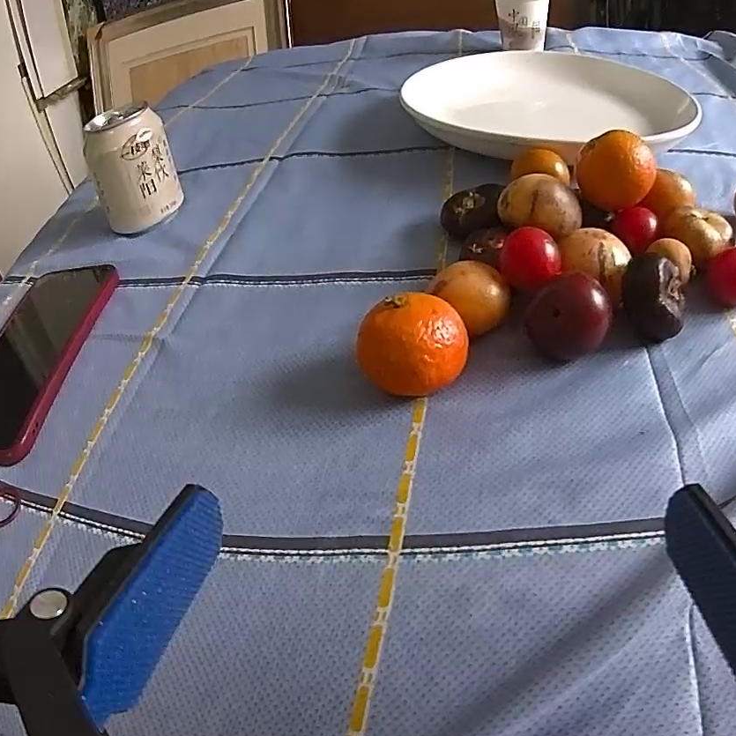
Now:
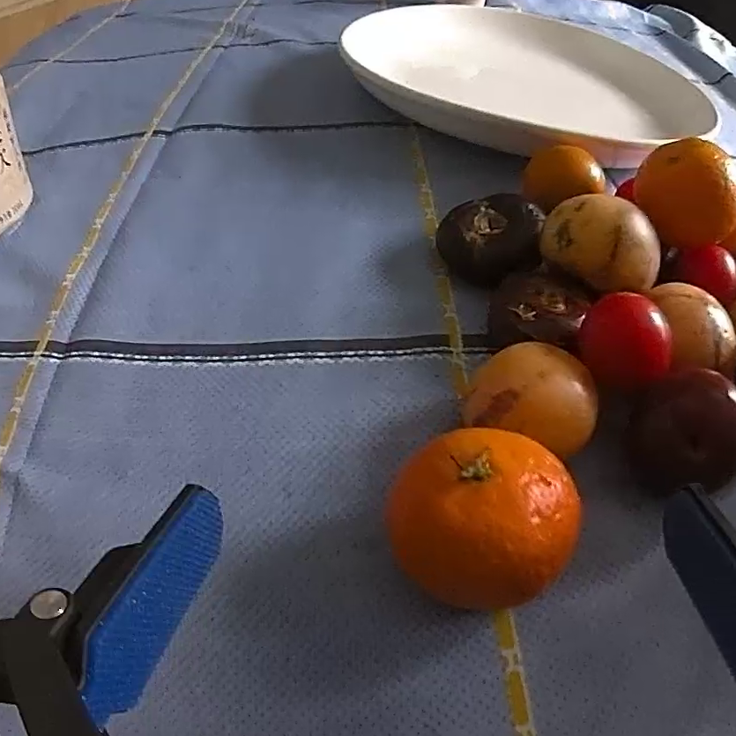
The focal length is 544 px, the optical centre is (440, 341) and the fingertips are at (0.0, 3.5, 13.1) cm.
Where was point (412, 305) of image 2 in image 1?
[418, 254]
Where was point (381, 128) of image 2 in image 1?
[429, 150]
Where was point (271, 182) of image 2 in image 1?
[346, 188]
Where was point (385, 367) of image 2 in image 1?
[392, 286]
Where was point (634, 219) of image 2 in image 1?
[551, 186]
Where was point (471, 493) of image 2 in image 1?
[391, 313]
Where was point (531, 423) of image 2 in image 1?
[450, 298]
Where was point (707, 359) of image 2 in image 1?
[591, 270]
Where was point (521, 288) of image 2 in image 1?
[480, 236]
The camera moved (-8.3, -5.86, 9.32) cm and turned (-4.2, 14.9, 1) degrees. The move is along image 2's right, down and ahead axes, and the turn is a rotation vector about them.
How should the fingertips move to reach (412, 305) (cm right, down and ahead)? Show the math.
In image 1: (418, 254)
Lens distortion: small
Corrected for the turn = (418, 254) rotated by (4.2, -14.9, -1) degrees = (268, 209)
Shift in x = 268 - 412 = -144 px
Pixels from centre = 268 - 440 = -172 px
Depth = (focal length · move right - pixels from centre · move ahead) / shift = (544 · (-8.3) - (-172) · 9.32) / (-144) = (-4515.2 - (-1603.04)) / (-144) = -2912.16 / (-144) = 20.2 cm
Right of the camera = (x - centre x) · depth / focal length = (412 - 440) · 20.2 / 544 = -1.0 cm
Down from the camera = (y - centre y) · depth / focal length = (305 - 341) · 20.2 / 544 = -1.3 cm
Offset = (right, down, depth) - fingertips = (-1.0, -1.3, 20.2) - (0.0, 3.5, 13.1) = (-1.0, -4.8, 7.1) cm
Would the fingertips close on that exact spot? no
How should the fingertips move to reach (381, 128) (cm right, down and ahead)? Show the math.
In image 1: (429, 150)
Lens distortion: small
Corrected for the turn = (429, 150) rotated by (4.2, -14.9, -1) degrees = (277, 96)
Shift in x = 277 - 381 = -104 px
Pixels from centre = 277 - 440 = -163 px
Depth = (focal length · move right - pixels from centre · move ahead) / shift = (544 · (-8.3) - (-163) · 9.32) / (-104) = (-4515.2 - (-1519.16)) / (-104) = -2996.04 / (-104) = 28.8 cm
Right of the camera ≈ -3.4 cm
Down from the camera ≈ -12.0 cm
Offset = (right, down, depth) - fingertips = (-3.4, -12.0, 28.8) - (0.0, 3.5, 13.1) = (-3.4, -15.5, 15.7) cm
Would the fingertips close on that exact spot? no
